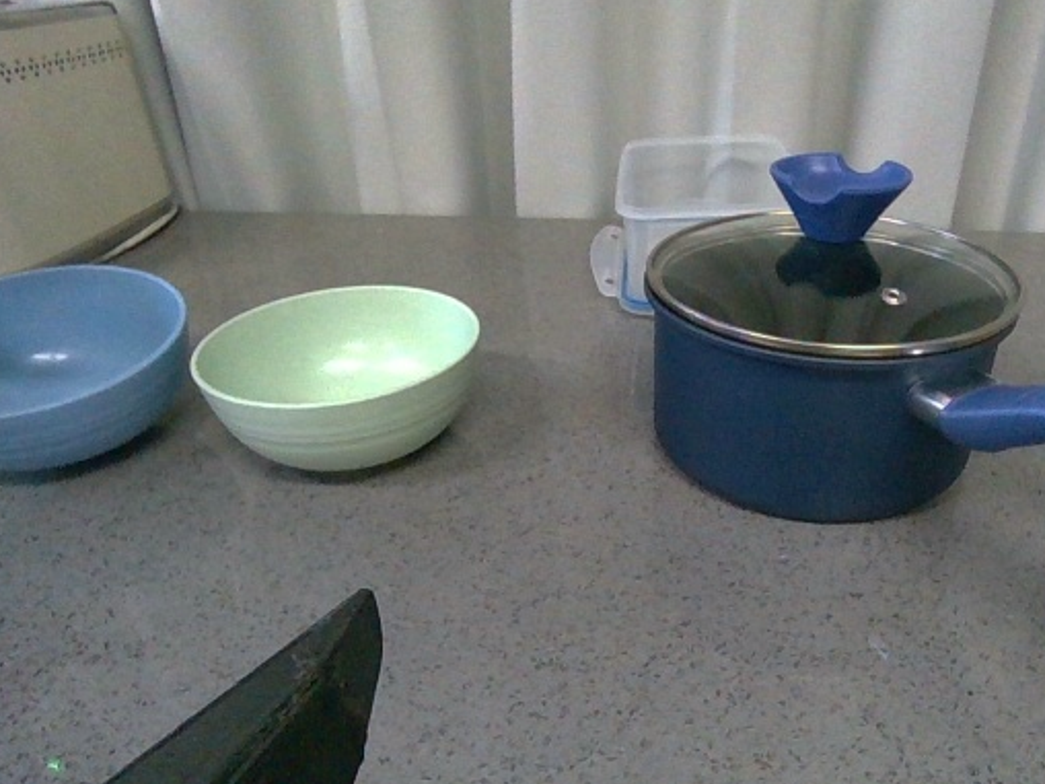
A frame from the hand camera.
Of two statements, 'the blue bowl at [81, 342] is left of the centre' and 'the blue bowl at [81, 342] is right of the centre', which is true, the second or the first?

the first

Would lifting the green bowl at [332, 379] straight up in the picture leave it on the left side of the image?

yes

